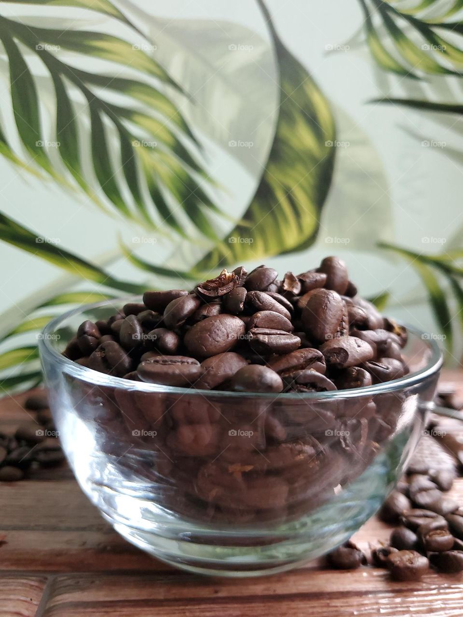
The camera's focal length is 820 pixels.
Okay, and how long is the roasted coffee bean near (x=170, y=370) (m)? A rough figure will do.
0.01 m

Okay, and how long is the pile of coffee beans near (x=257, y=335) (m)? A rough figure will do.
0.06 m

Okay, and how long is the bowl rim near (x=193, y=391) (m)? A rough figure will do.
0.07 m

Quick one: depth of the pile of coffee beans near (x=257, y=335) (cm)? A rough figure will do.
15 cm

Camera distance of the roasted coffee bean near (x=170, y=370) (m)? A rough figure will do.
0.14 m

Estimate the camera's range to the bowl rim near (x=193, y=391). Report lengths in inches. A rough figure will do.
5 in

